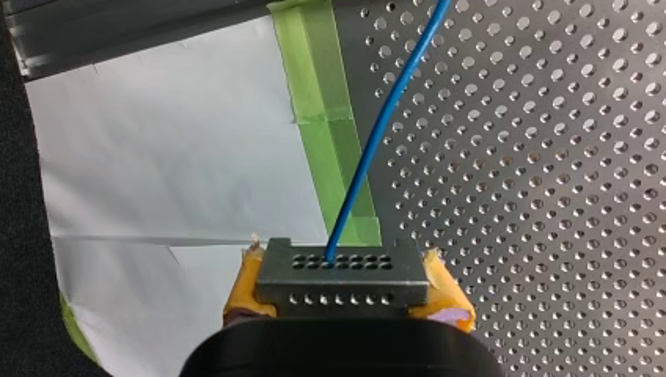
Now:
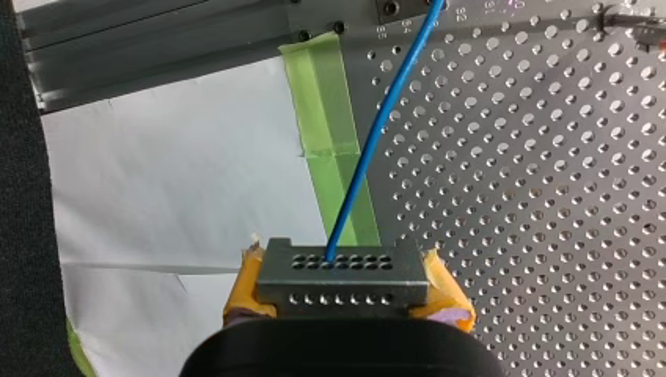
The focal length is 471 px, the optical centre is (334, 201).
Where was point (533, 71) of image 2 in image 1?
[533, 29]
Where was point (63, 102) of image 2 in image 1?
[47, 69]
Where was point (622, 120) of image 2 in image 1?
[626, 80]
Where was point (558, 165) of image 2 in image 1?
[558, 129]
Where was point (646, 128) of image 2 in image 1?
[650, 88]
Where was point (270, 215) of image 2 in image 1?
[262, 185]
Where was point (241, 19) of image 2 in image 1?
out of view
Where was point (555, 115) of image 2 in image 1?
[555, 76]
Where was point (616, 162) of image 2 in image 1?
[618, 125]
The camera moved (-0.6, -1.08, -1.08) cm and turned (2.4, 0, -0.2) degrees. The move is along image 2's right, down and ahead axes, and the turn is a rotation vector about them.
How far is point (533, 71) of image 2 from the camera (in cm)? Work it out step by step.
Match in image 1: (533, 29)
Lens distortion: small
With the camera's turn undone = (533, 29) rotated by (-2.4, 0, 0.2) degrees = (531, 52)
Shift in y = 52 - 71 = -19 px
Pixels from centre = 52 - 201 = -149 px
Depth = (focal length × move down - pixels from centre × move ahead) / shift = (471 × (-1.08) - (-149) × (-1.08)) / (-19) = (-508.68 - 160.92) / (-19) = -669.6 / (-19) = 35.2 cm
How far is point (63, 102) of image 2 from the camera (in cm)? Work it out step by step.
Match in image 1: (47, 69)
Lens distortion: small
With the camera's turn undone = (47, 69) rotated by (-2.4, 0, 0.2) degrees = (51, 89)
Shift in y = 89 - 102 = -13 px
Pixels from centre = 89 - 201 = -112 px
Depth = (focal length × move down - pixels from centre × move ahead) / shift = (471 × (-1.08) - (-112) × (-1.08)) / (-13) = (-508.68 - 120.96) / (-13) = -629.64 / (-13) = 48.4 cm
